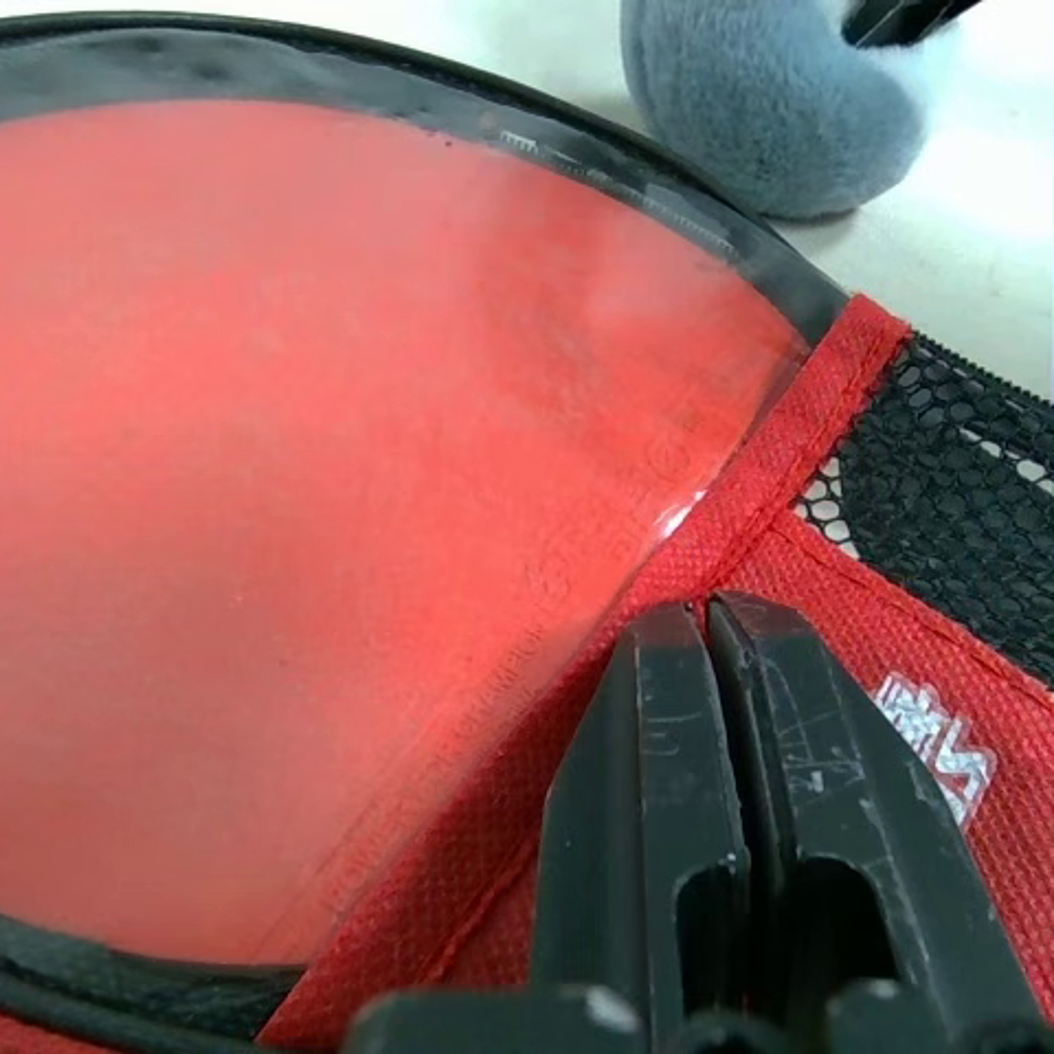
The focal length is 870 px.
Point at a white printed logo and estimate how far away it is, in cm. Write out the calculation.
Location: (960, 767)
Edges: (898, 675), (981, 796)
Size in pixels = √((981 - 898)² + (796 - 675)²) = 147 px
True size ≈ 1.7 cm
Distance from the camera = focal length × true size / size in pixels = 870 × 1.7 / 147 = 10.1 cm
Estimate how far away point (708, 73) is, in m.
0.190
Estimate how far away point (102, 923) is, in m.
0.079
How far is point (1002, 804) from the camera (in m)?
0.097
